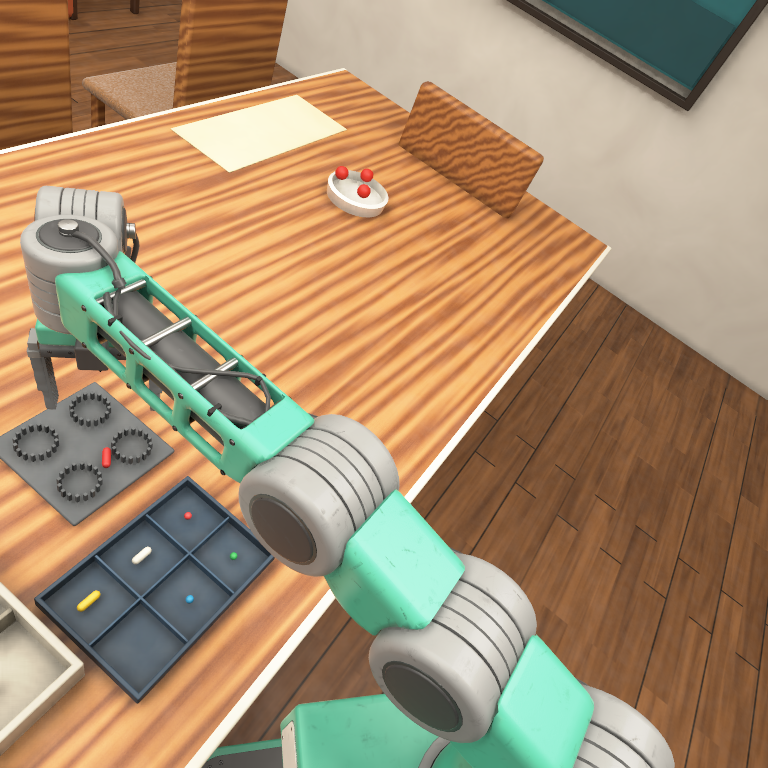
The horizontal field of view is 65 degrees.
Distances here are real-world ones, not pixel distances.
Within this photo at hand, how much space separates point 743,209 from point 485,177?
1.656 m

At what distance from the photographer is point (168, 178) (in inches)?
54.16

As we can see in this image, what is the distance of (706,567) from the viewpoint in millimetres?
2213

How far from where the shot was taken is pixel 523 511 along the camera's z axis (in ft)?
6.855

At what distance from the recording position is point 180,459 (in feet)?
3.089

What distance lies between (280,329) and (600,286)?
2.522 meters

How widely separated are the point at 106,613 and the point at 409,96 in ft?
10.492

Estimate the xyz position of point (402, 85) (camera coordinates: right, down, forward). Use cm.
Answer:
(10.1, -163.6, 330.1)

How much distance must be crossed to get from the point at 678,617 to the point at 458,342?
137.8 cm

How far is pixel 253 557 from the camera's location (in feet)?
2.878

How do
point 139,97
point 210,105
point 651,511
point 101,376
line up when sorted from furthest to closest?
point 651,511
point 139,97
point 210,105
point 101,376

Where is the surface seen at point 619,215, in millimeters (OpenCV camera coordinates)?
(1186, -848, 3033)

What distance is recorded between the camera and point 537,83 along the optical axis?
292.8cm

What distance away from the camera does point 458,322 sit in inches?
55.12

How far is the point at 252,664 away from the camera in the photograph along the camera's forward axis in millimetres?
790

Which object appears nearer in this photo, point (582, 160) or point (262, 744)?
point (262, 744)

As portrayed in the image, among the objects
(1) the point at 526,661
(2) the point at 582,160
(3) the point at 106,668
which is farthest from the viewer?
(2) the point at 582,160

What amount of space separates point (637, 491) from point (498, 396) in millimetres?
647

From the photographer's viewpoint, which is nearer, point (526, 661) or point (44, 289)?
point (526, 661)

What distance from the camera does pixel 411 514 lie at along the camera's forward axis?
1.553ft

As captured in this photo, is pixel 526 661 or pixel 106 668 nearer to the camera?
pixel 526 661

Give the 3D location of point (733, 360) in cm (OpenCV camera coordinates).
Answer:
(179.3, -12.1, 309.0)

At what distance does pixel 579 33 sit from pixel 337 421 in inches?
113.59
